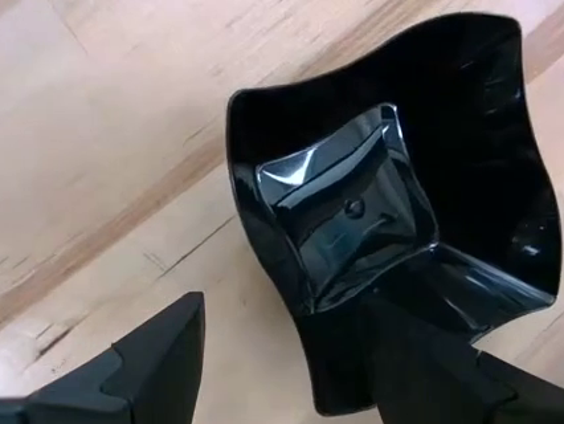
Looking at this photo, what's the depth of the wavy black dish @ x=395, y=199, in cm? Return JSON.
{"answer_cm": 13.3}

In this wrist-cam shot, is the wavy black dish @ x=395, y=199 on the left or the right side of the fingers? Return JSON.
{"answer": "right"}

